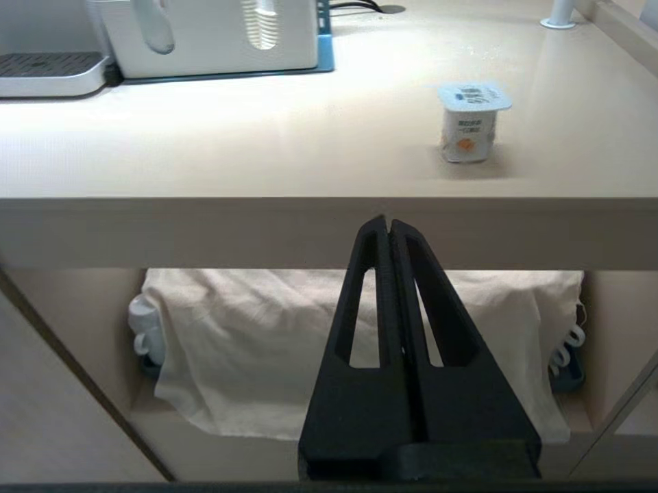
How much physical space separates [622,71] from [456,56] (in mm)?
225

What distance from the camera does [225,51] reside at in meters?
0.620

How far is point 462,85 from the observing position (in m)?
0.436

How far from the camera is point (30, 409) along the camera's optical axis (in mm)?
752

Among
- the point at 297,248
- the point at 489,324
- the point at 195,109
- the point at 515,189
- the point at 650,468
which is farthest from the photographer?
the point at 650,468

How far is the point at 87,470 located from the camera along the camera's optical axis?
36.72 inches

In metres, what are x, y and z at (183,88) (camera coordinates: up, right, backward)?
(0.216, -0.198, -0.619)

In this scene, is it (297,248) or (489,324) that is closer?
(297,248)

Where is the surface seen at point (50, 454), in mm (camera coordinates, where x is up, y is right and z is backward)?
(-409, -544, -886)

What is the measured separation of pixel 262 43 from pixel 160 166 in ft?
0.832

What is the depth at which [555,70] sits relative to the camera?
0.597m

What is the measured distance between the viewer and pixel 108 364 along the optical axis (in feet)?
2.435

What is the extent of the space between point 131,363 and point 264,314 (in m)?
0.267

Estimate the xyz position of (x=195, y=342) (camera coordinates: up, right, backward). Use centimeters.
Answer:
(-16.4, -22.9, -77.3)

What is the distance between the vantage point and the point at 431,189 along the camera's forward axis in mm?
413

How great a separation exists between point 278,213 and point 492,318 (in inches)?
16.56

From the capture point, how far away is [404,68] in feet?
2.070

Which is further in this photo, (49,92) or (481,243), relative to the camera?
(49,92)

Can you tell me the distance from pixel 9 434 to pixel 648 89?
1.157m

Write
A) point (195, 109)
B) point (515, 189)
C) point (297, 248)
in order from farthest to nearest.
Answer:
1. point (195, 109)
2. point (297, 248)
3. point (515, 189)

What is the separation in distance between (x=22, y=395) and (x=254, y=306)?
0.382 metres

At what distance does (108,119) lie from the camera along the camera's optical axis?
563mm

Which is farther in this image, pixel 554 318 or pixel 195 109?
pixel 554 318
